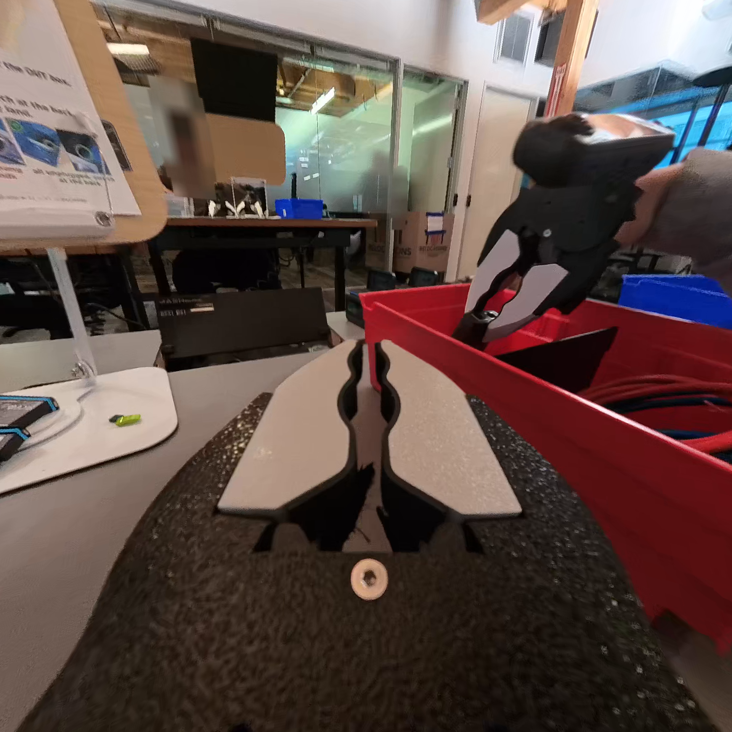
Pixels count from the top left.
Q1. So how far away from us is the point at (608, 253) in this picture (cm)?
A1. 22.4 cm

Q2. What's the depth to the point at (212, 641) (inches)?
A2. 1.7 in

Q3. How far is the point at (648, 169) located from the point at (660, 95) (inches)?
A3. 230.9 in

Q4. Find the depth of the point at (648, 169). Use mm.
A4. 205 mm

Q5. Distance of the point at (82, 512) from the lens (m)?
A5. 0.195 m

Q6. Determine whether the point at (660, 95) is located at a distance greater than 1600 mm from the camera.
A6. Yes

